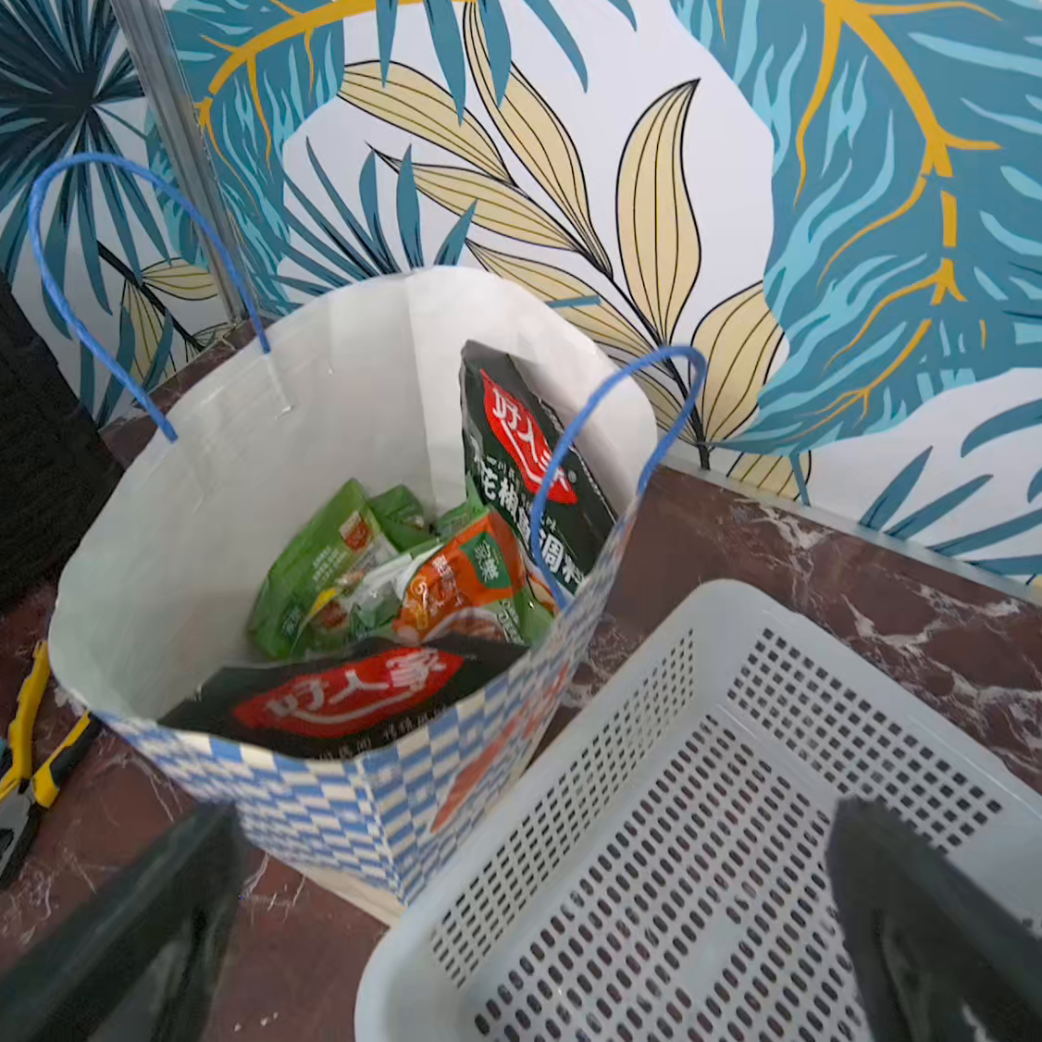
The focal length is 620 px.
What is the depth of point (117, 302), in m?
0.735
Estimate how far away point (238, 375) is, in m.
0.350
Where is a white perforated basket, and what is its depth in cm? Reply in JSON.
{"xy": [626, 912], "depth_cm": 41.6}
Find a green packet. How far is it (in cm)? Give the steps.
Position in the image: (341, 546)
Edge pixels: (251, 639), (375, 514)
Size in the image = √((375 - 251)² + (639 - 514)²) = 176 px
Actual size ≈ 12.7 cm
Depth = focal length · actual size / size in the image = 620 · 12.7 / 176 = 44.7 cm
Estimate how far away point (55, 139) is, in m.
0.622
